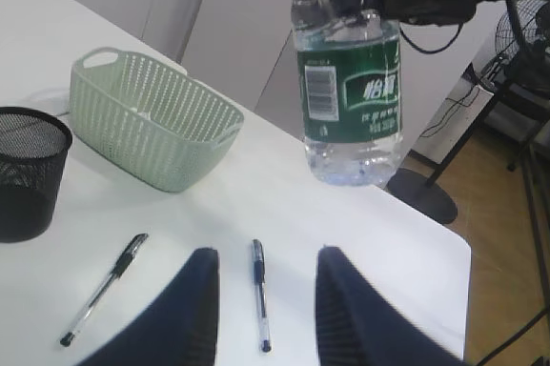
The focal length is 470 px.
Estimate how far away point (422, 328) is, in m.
0.572
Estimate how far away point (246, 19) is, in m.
1.861
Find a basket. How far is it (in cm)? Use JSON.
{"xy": [137, 91], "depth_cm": 69.1}
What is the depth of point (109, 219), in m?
0.511
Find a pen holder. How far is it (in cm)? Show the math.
Pixel: (18, 145)
Endpoints: (12, 241), (22, 107)
Apparent size = sqrt((22 - 12)^2 + (241 - 107)^2) = 134 px
Real size: about 12.5 cm
Depth = focal length * real size / apparent size = 470 * 12.5 / 134 = 43.8 cm
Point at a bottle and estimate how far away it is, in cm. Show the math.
Pixel: (347, 47)
Endpoints: (299, 66), (399, 63)
Apparent size = sqrt((399 - 299)^2 + (66 - 63)^2) = 100 px
Real size: about 5.6 cm
Depth = focal length * real size / apparent size = 470 * 5.6 / 100 = 26.3 cm
